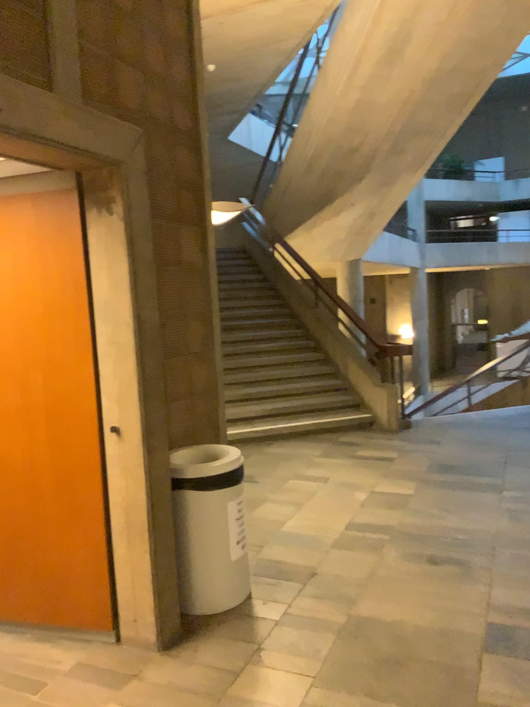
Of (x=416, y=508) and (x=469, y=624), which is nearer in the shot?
(x=469, y=624)

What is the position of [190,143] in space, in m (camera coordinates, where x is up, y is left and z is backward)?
(1.21, 0.44, -3.53)

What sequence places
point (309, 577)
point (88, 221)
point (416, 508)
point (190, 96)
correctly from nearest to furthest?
point (88, 221) → point (309, 577) → point (190, 96) → point (416, 508)

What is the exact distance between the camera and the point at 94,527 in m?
2.64

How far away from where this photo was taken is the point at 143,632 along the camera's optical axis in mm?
2629

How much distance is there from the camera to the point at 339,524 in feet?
12.5

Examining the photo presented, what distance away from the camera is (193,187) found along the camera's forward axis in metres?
3.57

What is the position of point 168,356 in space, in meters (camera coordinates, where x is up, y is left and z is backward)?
(-0.06, 0.58, -3.57)

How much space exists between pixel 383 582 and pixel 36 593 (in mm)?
1702

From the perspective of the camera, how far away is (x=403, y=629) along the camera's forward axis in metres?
2.62

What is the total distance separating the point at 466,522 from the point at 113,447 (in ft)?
7.73

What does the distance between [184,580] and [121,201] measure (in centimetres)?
179

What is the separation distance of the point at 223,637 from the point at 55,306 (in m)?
1.65

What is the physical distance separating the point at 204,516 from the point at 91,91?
81.4 inches

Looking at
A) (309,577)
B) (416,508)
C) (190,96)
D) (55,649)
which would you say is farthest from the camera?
(416,508)

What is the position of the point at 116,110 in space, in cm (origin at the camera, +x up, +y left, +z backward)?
(115, 73, -290)

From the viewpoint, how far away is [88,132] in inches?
88.4

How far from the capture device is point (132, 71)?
3.04 meters

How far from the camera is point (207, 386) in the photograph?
3.64m

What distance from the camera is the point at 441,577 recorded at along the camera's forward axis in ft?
10.0

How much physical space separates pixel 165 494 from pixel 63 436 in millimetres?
525

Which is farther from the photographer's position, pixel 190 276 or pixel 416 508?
pixel 416 508

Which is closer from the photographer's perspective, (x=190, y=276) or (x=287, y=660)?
(x=287, y=660)
